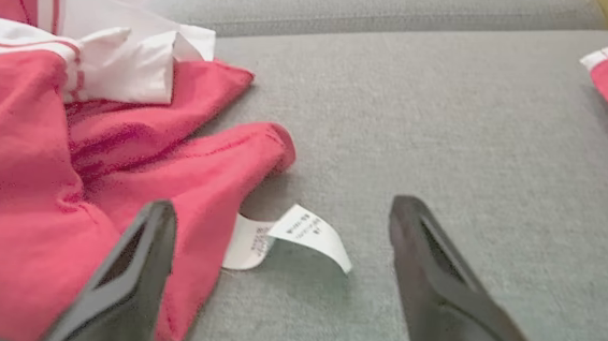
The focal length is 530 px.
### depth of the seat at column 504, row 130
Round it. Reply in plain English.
Maybe 28 centimetres.

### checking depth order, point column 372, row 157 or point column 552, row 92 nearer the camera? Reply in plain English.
Point column 372, row 157.

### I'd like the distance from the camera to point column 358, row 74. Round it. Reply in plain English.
Point column 358, row 74 sits about 34 centimetres away.

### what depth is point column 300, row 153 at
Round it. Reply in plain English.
Looks like 26 centimetres.

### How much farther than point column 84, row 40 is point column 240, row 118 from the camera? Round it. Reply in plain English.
Roughly 4 centimetres.

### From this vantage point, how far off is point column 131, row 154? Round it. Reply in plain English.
I'd say 25 centimetres.

